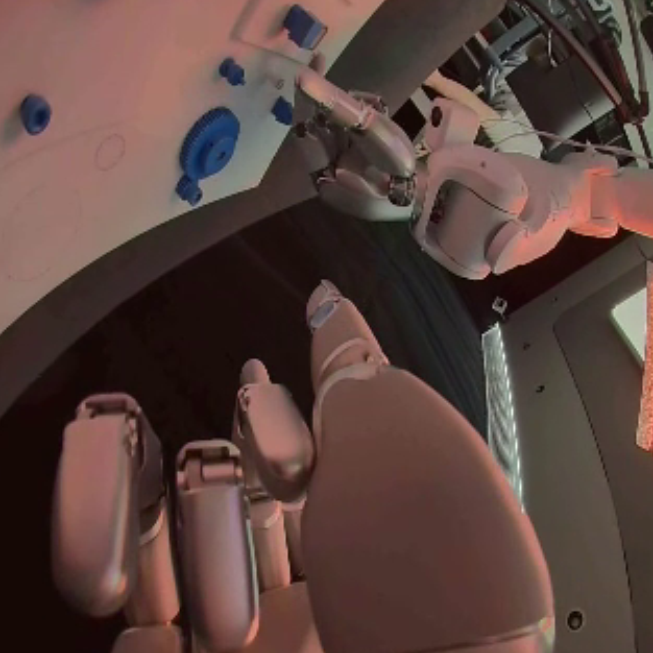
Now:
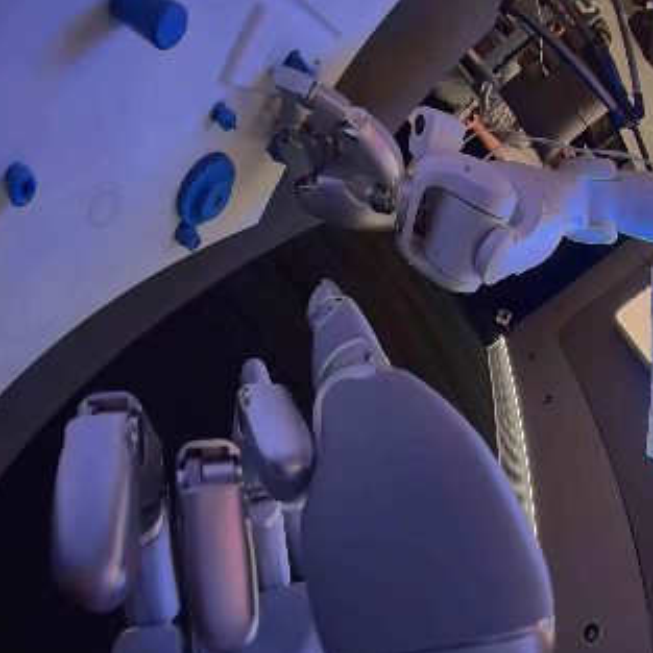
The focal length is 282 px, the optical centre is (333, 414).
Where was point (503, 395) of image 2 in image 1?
[496, 381]
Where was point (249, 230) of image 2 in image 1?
[250, 192]
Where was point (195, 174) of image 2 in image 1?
[200, 127]
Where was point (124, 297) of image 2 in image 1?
[123, 248]
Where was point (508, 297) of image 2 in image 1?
[506, 285]
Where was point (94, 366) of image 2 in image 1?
[90, 318]
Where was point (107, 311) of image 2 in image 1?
[106, 262]
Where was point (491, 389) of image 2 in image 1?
[484, 375]
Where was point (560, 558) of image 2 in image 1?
[546, 545]
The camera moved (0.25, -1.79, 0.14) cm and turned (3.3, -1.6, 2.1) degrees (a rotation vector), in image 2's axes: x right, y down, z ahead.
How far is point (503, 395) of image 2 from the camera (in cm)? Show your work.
Same point in image 1: (496, 381)
Lens distortion: too large to triangulate
Depth by eye ≈ 218.7 cm
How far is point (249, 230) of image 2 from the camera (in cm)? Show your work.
Same point in image 1: (250, 192)
Lens distortion: too large to triangulate
Depth by eye ≈ 38.7 cm
